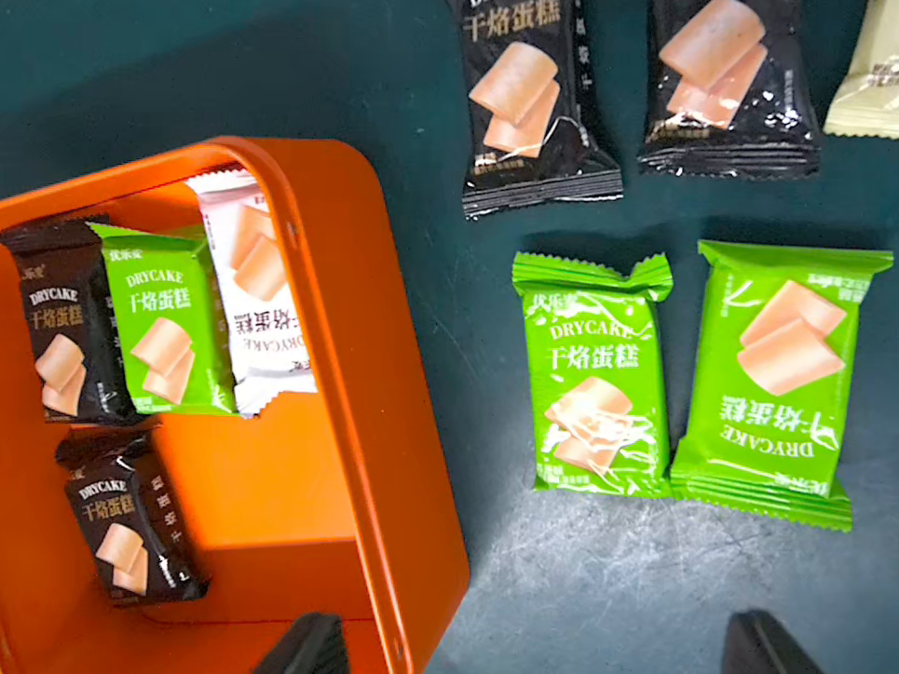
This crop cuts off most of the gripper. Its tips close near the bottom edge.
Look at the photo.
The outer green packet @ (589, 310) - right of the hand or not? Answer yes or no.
Yes.

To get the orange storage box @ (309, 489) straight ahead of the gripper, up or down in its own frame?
Down.

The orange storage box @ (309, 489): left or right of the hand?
Left.

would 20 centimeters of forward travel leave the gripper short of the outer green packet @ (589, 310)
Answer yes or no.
No.

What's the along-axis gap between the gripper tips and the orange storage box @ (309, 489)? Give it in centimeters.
14.4 centimeters.

